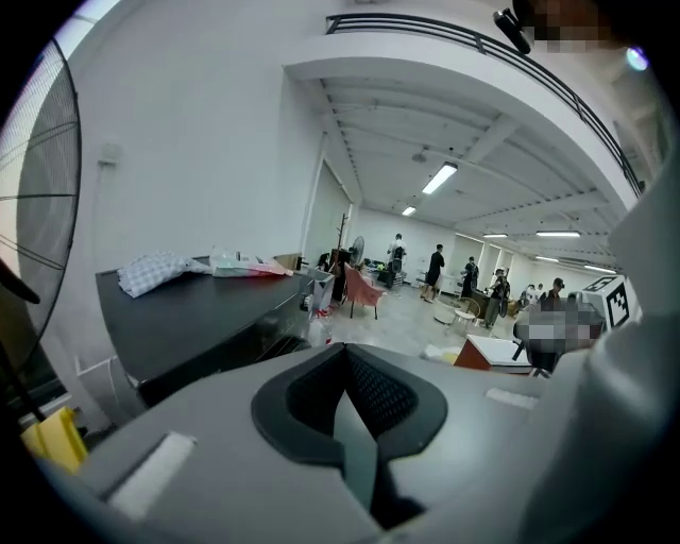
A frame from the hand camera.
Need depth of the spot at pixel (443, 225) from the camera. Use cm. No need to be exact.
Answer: The spot at pixel (443, 225) sits about 468 centimetres away.
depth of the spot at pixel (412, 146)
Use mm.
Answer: Roughly 1850 millimetres.
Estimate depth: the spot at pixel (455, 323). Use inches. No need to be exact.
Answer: Roughly 121 inches from the viewpoint.
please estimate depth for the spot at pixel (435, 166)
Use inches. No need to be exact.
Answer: The depth is 85 inches.
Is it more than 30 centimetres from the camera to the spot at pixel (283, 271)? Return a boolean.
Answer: True
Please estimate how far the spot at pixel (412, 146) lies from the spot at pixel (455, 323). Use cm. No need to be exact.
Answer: Somewhere around 356 centimetres.
